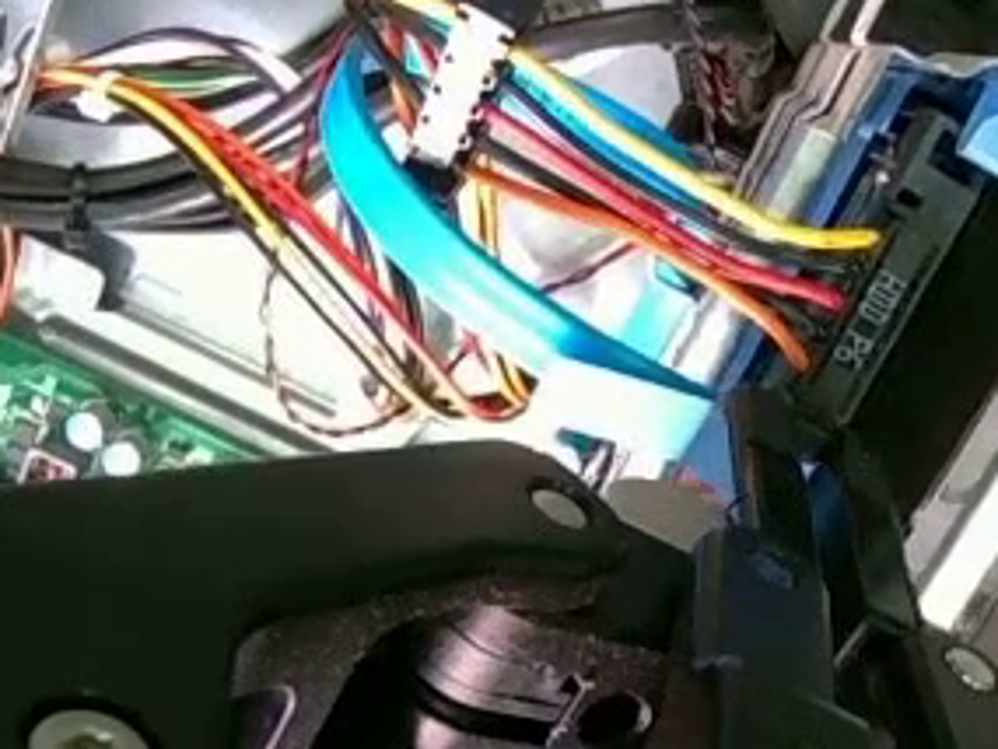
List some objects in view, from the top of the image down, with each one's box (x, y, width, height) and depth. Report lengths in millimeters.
1. white cable connector: [410, 4, 105, 164]; 133 mm
2. black cable: [522, 4, 252, 59]; 219 mm
3. blue ribbon cable: [322, 52, 389, 400]; 148 mm

